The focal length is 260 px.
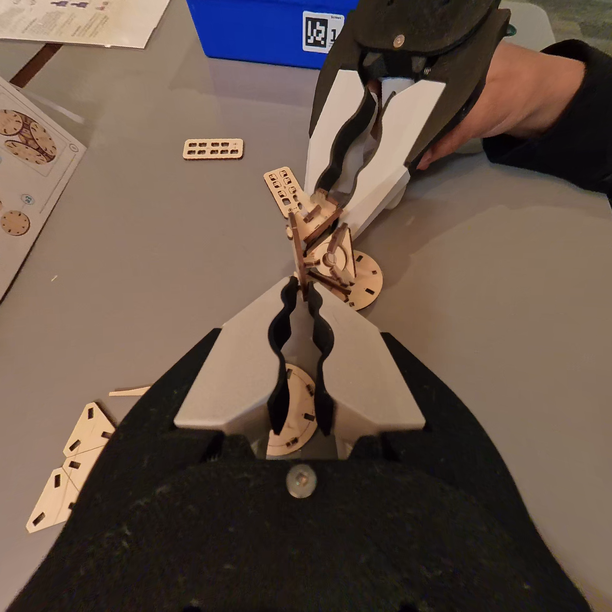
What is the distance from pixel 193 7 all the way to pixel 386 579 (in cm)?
41.9

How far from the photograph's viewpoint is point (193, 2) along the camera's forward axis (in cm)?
25.1

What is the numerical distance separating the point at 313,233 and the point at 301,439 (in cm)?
11.9

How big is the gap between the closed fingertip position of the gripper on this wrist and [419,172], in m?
0.172

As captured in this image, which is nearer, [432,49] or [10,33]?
[432,49]

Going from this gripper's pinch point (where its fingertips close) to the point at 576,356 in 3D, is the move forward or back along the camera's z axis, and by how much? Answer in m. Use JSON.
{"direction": "forward", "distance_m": 0.022}

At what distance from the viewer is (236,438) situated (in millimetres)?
60

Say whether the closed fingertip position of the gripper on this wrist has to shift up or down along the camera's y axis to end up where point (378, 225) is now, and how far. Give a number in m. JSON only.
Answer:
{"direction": "up", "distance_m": 0.052}

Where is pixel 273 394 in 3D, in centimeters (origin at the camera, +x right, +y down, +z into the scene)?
(-0.9, 2.5, 7.1)

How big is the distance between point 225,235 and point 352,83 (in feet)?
0.430

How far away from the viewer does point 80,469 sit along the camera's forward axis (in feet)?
0.472

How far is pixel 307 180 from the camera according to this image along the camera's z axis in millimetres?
168

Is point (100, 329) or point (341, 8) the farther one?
point (341, 8)

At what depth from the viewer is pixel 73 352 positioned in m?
0.171

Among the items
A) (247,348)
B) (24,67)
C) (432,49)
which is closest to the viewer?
(247,348)

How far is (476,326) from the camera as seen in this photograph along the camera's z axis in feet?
0.596

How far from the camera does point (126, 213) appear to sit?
0.699ft

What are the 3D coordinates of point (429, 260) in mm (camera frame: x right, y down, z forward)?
(97, -36, 201)

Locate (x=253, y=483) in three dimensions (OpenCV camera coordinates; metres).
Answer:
(-0.010, 0.034, 0.050)

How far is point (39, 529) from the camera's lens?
0.439 feet

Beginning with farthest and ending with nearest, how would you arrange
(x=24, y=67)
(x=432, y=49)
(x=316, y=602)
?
(x=24, y=67) > (x=432, y=49) > (x=316, y=602)

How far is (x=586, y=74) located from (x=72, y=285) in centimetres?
40.0

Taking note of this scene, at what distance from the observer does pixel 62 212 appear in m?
0.212

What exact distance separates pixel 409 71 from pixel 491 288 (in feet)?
0.499

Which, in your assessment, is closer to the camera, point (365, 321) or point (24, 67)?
point (365, 321)

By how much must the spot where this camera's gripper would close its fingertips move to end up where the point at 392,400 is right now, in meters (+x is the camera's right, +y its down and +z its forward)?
(0.024, 0.040, -0.083)

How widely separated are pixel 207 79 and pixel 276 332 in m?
0.331
